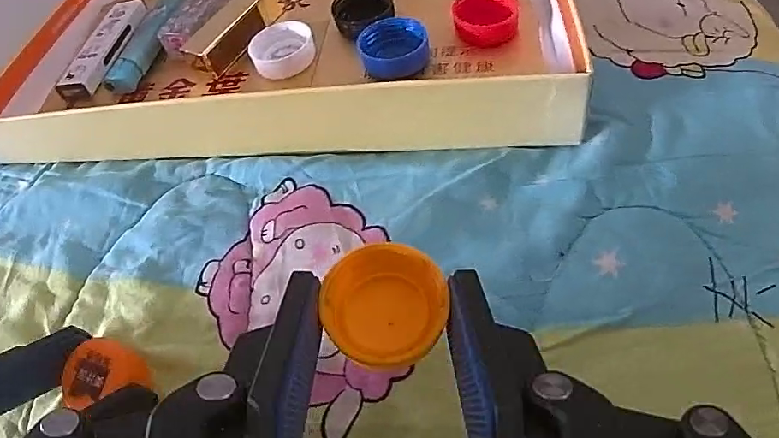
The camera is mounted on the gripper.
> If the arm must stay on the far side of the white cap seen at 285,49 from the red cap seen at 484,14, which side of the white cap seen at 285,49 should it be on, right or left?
left
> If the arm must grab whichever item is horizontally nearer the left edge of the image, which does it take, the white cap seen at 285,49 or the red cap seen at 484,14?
the white cap
